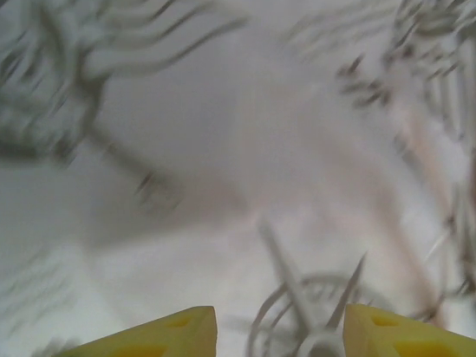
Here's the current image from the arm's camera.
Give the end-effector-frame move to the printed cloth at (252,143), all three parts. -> 1.2 cm to the left; 2.5 cm up; 8.6 cm forward.
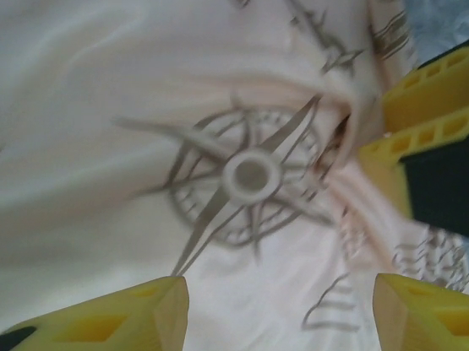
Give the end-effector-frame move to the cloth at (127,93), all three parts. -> 6.7 cm to the left; 3.9 cm up; 7.6 cm forward.
